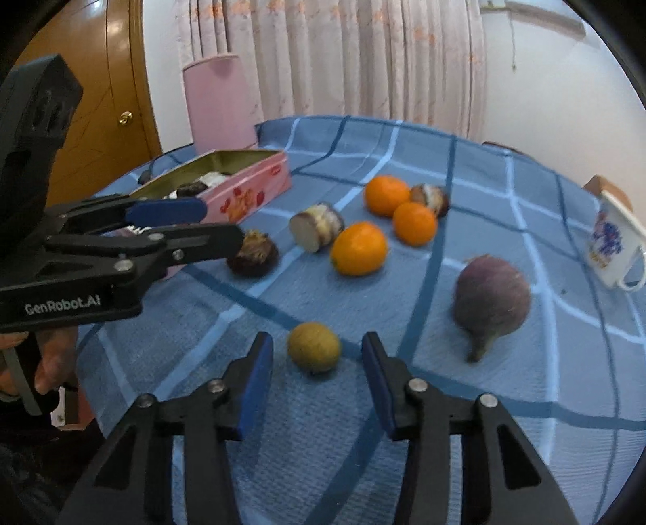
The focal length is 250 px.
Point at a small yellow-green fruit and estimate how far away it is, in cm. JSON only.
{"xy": [314, 347], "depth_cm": 11.2}
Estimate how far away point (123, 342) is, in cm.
13.3
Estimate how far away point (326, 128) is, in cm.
42.0
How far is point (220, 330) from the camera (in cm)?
14.4
